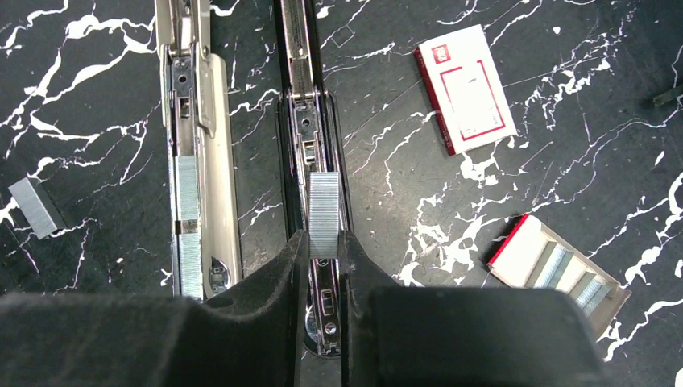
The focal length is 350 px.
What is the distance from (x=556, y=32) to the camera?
216 mm

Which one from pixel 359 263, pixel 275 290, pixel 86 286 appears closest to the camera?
pixel 275 290

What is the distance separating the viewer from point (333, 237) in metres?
0.15

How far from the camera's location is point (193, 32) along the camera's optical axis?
0.614ft

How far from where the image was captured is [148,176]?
21.1 cm

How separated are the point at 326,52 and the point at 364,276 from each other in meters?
0.16

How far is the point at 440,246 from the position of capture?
0.21m

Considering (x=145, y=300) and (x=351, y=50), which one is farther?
(x=351, y=50)

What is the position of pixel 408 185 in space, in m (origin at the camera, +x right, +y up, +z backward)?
(0.040, 0.007, -0.213)

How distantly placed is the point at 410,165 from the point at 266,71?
105 mm

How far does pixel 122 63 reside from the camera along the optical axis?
8.34 inches

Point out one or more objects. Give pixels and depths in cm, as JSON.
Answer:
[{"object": "shiny metal rail", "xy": [189, 161], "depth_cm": 18.3}, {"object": "red label", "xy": [440, 54], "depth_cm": 20.4}, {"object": "loose strip", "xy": [32, 207], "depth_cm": 20.2}]

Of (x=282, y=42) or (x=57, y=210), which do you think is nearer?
(x=282, y=42)

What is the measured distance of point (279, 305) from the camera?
0.07 metres

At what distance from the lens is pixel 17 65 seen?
0.21 metres

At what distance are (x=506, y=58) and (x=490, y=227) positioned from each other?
105 millimetres

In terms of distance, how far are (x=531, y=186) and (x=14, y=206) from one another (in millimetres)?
315

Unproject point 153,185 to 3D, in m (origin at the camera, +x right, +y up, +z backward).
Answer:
(-0.114, 0.007, -0.210)
